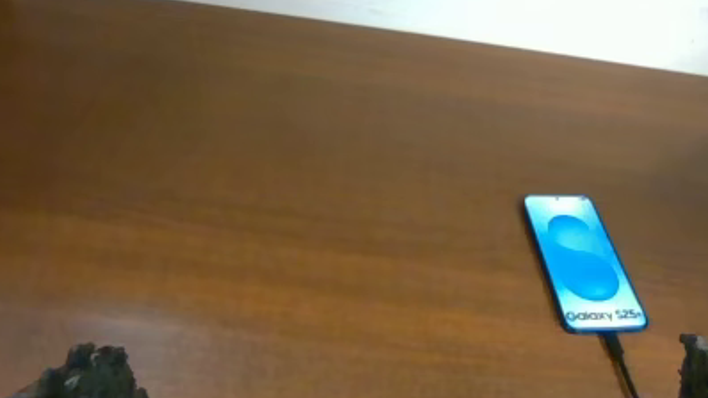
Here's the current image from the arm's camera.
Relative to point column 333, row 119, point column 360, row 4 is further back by 0.139 m.
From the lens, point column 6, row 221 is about 0.518 m away.
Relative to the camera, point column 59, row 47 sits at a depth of 0.717 m.
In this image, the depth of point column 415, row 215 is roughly 0.556 m.
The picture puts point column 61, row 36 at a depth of 0.737 m.
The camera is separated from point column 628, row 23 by 0.763 m.
